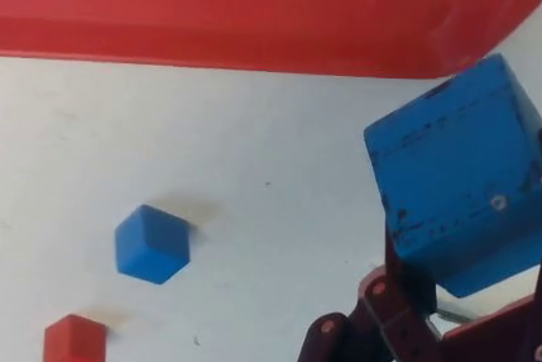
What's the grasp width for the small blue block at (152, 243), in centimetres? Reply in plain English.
Measured across, the small blue block at (152, 243) comes to 5 centimetres.
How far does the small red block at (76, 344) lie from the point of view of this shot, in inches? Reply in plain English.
From the lens, the small red block at (76, 344) is about 20 inches away.
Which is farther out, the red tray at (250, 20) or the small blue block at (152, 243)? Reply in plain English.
Between the red tray at (250, 20) and the small blue block at (152, 243), the more distant from the lens is the small blue block.
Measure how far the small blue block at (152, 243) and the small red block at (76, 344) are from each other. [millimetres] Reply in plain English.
The Euclidean distance from the small blue block at (152, 243) to the small red block at (76, 344) measures 131 millimetres.
